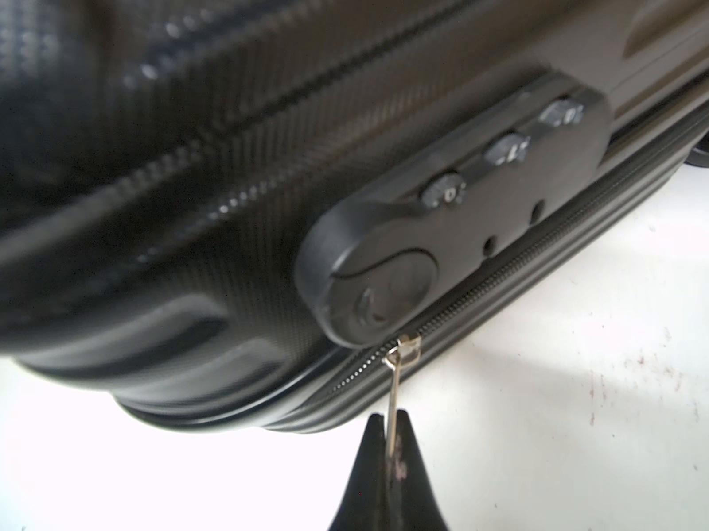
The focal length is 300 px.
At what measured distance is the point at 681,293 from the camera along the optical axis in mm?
174

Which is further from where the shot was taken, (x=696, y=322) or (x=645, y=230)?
(x=645, y=230)

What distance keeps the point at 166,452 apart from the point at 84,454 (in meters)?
0.067

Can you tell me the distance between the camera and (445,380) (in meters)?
0.186

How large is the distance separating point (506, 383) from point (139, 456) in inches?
9.69

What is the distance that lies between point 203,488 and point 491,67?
24.4 cm

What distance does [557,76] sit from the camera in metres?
0.067

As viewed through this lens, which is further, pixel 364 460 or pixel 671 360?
pixel 671 360

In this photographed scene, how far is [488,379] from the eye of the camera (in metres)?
0.179

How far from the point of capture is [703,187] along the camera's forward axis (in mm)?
207

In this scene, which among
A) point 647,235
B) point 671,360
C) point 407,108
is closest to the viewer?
point 407,108

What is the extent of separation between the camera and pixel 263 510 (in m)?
0.176

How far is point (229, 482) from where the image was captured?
19.0cm

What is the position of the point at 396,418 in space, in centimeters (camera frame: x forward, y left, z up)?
(8.9, -1.3, -4.3)

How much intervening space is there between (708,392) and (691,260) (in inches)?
3.31

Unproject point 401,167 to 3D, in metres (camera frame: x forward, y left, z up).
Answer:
(0.063, -0.010, 0.020)

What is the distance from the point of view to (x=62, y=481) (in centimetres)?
22.0
